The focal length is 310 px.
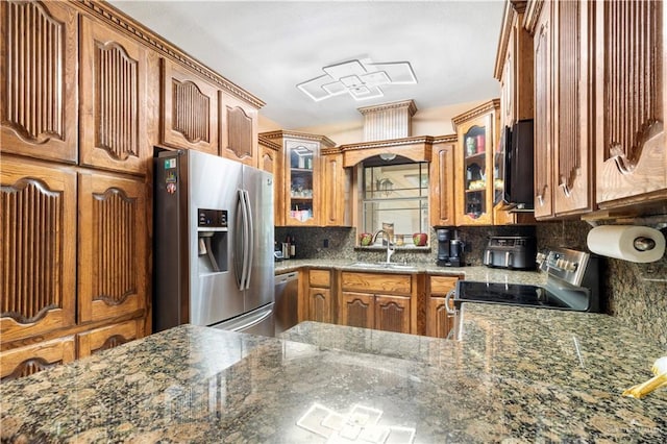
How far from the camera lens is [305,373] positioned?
1.99 ft

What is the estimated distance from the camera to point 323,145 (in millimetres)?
3637

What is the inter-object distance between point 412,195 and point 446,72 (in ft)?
4.49

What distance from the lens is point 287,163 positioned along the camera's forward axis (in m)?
3.51

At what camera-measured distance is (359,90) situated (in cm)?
287

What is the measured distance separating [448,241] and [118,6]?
315 centimetres

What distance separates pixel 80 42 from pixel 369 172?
2821mm

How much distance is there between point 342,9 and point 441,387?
2023mm

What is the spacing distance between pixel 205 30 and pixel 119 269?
1584mm

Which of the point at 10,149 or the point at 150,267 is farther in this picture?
the point at 150,267

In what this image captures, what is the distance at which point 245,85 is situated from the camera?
288 cm

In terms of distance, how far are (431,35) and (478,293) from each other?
170cm

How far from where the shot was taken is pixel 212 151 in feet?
7.38

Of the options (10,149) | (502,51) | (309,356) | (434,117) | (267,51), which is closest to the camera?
(309,356)

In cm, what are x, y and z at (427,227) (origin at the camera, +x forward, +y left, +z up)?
(352, -106, -6)

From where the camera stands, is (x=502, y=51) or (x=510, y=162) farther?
(x=502, y=51)

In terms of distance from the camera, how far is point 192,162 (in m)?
1.79

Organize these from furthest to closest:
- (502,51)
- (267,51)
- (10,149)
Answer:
(267,51) > (502,51) > (10,149)

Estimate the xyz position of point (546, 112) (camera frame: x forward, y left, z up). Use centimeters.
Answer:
(115, -78, 40)

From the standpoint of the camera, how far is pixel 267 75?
8.75ft

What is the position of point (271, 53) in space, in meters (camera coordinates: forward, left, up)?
(2.32, 0.46, 1.24)

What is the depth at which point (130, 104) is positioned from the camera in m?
1.73

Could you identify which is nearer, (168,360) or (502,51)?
(168,360)
